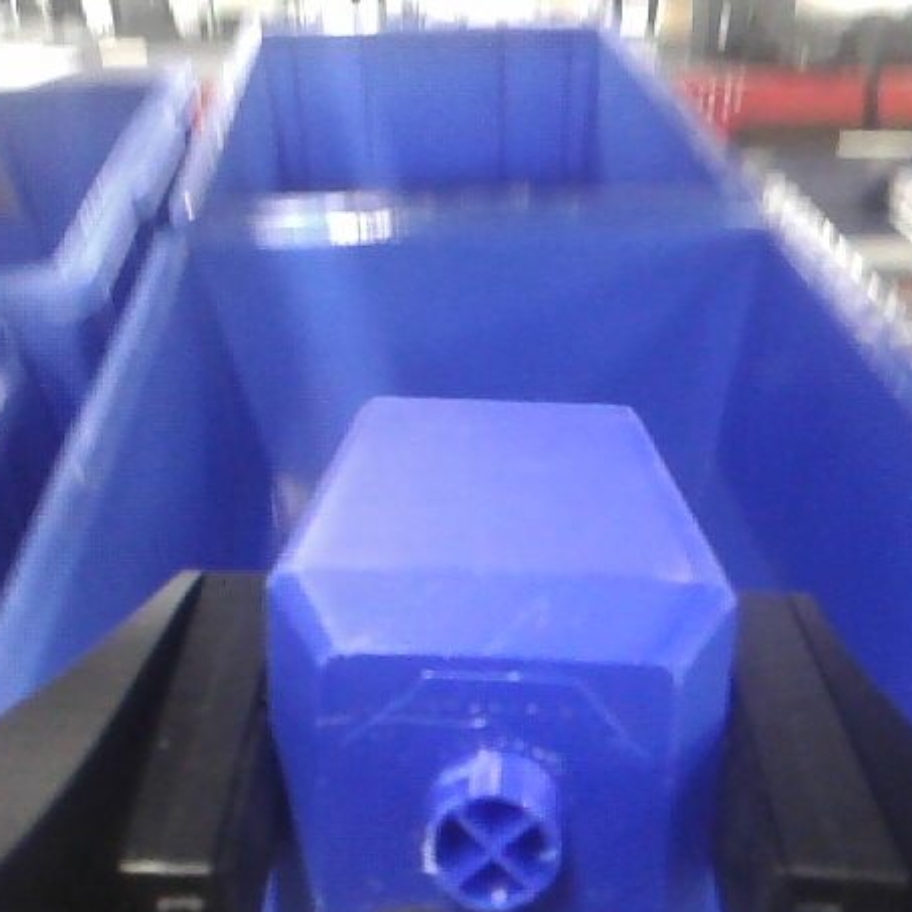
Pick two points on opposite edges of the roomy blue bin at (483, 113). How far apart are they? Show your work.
Physical size ≈ 33.3 cm
Opposite edges: (209, 125), (680, 106)
Size in pixels = √((680 - 209)² + (125 - 106)²) = 471 px
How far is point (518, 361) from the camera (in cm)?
58.9
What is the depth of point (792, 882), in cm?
7.1
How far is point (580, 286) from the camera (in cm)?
56.6
